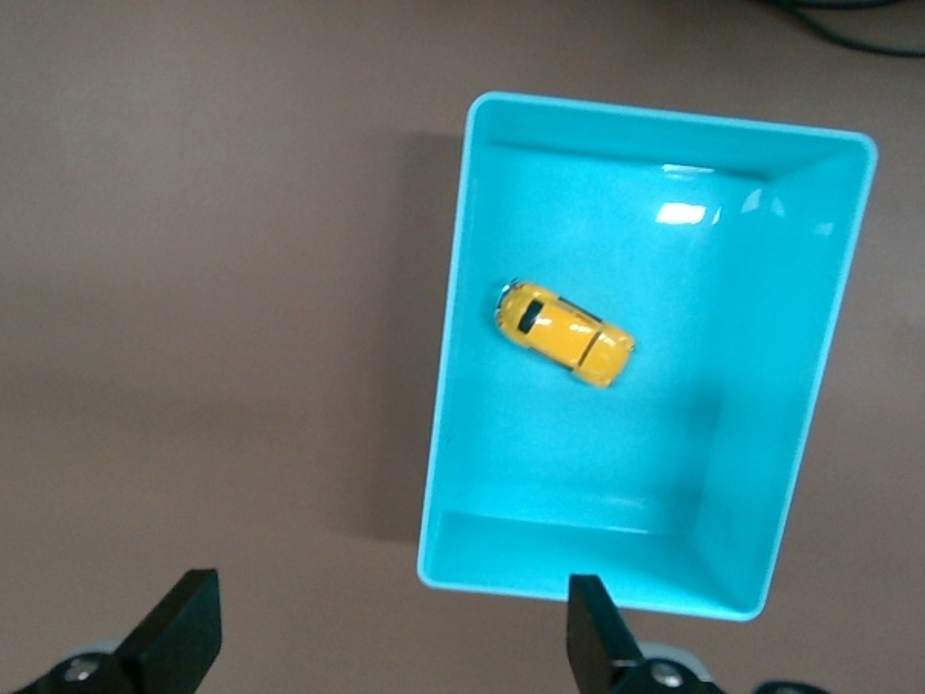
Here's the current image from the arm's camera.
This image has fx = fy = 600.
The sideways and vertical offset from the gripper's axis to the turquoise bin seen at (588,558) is 130 millimetres to the right and 118 millimetres down.
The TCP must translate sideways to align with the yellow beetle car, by 104 millimetres to the right.
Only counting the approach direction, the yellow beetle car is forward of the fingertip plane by 278 millimetres.
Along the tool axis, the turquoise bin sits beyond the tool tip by 281 millimetres.
